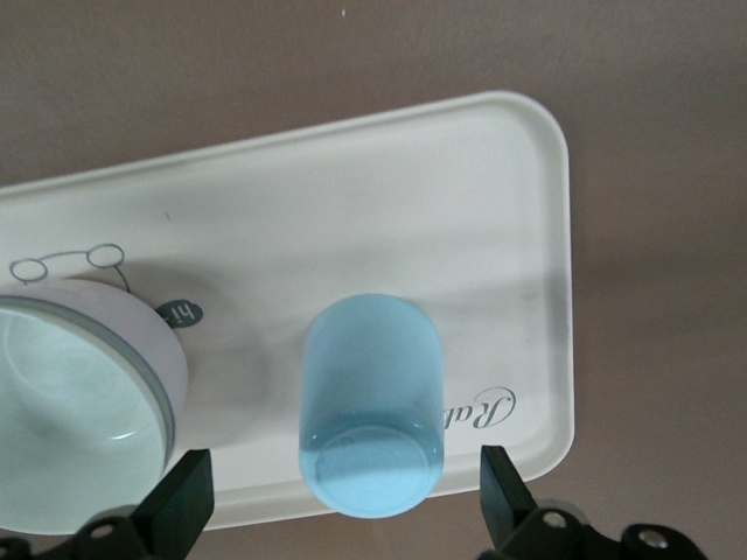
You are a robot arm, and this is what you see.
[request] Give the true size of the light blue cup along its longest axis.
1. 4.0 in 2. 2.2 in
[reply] 1.
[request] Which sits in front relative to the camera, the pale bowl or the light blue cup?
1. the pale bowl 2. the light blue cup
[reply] 2.
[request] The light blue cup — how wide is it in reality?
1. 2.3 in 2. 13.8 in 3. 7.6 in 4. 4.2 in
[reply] 1.
